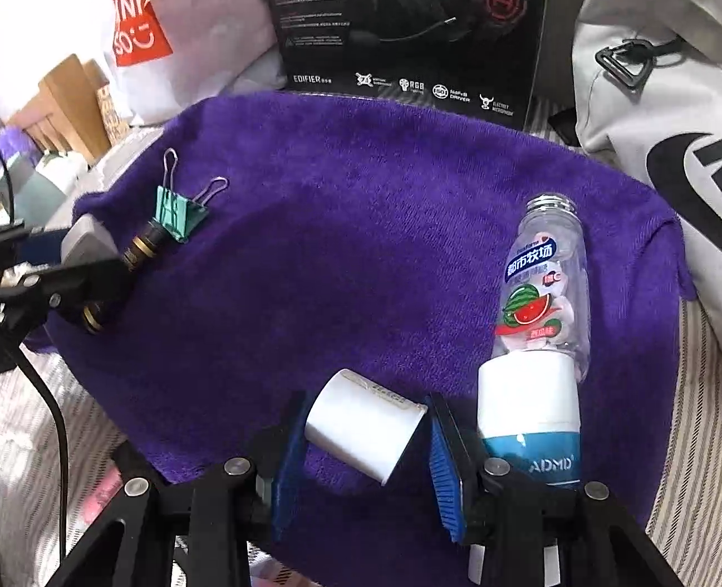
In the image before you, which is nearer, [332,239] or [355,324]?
[355,324]

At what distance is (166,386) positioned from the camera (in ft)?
0.46

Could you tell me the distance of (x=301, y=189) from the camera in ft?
0.64

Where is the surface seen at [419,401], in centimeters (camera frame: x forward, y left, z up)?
(12.6, -2.3, -4.2)

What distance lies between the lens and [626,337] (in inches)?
4.55

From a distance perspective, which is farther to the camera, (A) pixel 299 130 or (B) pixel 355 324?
(A) pixel 299 130

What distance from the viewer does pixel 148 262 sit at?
7.04 inches

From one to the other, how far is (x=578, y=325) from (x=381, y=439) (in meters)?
0.07

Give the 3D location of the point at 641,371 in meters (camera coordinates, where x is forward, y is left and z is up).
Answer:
(0.098, -0.110, -0.029)

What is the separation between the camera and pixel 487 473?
0.07 metres

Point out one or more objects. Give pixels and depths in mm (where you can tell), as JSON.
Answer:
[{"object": "grey adapter block", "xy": [82, 239], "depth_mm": 123}, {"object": "black-and-brass cylinder", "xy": [143, 245], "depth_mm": 175}, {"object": "purple towel", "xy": [333, 186], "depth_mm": 191}, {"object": "green binder clip", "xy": [180, 214], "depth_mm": 181}, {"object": "clear watermelon-label bottle", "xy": [544, 292]}, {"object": "white-and-teal container", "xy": [530, 415], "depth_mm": 85}]

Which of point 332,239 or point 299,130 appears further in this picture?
point 299,130

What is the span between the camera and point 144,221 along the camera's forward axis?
0.20m

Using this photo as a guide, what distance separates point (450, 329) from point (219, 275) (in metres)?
0.12

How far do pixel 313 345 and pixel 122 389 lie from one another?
0.334ft

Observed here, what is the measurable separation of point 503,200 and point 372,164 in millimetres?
79

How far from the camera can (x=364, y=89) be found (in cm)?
24.6

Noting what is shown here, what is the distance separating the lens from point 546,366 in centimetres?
9.2
